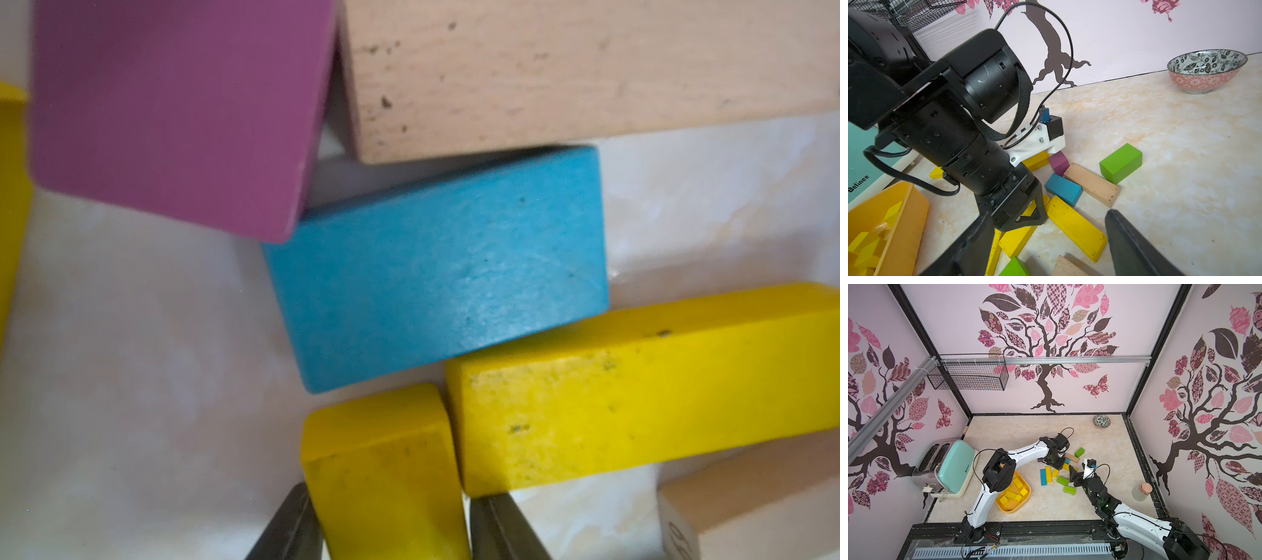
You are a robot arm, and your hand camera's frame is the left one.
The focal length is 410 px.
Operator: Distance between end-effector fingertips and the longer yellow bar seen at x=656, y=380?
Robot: Something like 6 centimeters.
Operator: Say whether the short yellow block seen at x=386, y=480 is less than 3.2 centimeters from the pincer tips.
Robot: yes
